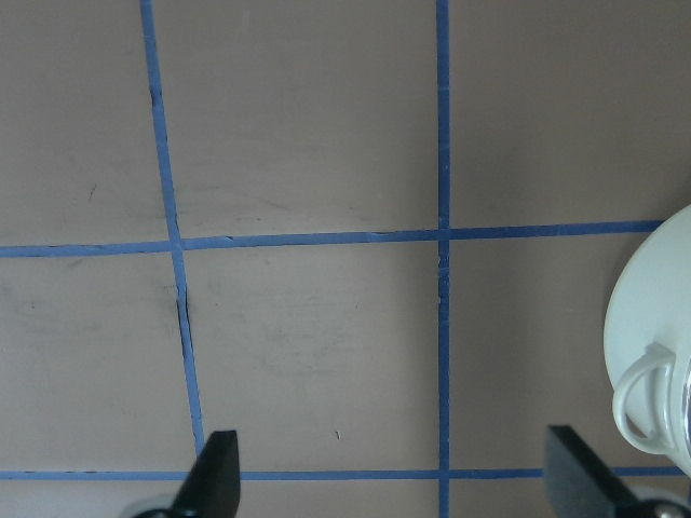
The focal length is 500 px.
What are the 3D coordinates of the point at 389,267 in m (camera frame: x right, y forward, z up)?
(0.035, 0.445, -0.008)

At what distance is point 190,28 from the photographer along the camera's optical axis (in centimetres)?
41.0

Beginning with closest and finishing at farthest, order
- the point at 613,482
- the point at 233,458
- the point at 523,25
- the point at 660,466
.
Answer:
the point at 613,482, the point at 233,458, the point at 523,25, the point at 660,466

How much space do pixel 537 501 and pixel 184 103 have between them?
1.631 ft

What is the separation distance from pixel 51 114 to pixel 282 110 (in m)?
0.202

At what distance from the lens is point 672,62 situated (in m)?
0.397

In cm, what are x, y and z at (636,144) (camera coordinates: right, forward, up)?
(23.7, 41.2, 9.4)

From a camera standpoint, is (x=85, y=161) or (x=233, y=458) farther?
(x=85, y=161)

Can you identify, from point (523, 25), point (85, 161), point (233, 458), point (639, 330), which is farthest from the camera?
point (85, 161)

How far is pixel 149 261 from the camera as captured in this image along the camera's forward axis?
1.496ft

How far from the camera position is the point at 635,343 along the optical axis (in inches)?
14.62

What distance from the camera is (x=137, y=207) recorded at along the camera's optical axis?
0.446 m

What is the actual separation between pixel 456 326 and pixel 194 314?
241 millimetres

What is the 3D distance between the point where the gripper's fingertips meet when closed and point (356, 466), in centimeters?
36.2

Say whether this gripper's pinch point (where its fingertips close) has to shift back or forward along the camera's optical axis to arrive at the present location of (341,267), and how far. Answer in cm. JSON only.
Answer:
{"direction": "forward", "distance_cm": 28.7}

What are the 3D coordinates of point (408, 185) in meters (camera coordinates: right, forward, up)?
(0.050, 0.429, 0.063)

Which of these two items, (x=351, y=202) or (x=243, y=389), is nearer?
(x=351, y=202)

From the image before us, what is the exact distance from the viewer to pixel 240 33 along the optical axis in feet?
1.342

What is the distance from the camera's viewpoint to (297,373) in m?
0.473

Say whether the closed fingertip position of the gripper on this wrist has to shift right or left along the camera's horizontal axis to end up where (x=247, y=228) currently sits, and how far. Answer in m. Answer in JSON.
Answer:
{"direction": "left", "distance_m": 0.103}

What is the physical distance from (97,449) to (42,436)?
0.190 feet

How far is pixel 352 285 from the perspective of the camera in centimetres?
45.1

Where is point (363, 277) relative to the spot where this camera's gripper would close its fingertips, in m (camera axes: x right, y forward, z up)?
(0.000, 0.288, 0.041)

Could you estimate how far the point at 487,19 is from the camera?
397 millimetres

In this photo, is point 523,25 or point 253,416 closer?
point 523,25

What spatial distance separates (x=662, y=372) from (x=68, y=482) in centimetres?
55.4

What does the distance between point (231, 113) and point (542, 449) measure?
1.380 ft
